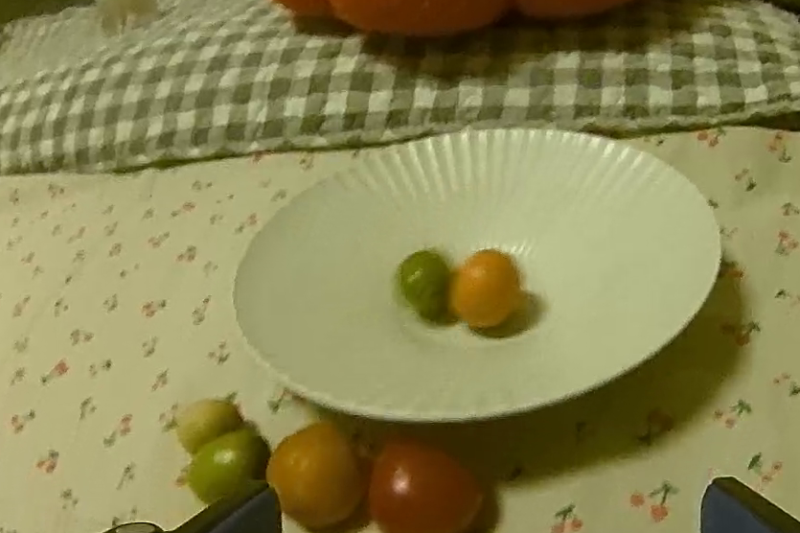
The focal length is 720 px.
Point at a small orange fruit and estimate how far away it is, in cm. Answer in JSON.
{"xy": [483, 288], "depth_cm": 30.0}
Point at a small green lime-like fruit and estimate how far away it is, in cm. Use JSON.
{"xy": [424, 270], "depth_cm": 31.1}
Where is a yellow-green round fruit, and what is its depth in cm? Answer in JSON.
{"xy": [212, 417], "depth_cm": 26.6}
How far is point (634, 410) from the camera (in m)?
0.27
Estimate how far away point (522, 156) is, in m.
0.37
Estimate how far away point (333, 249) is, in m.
0.34
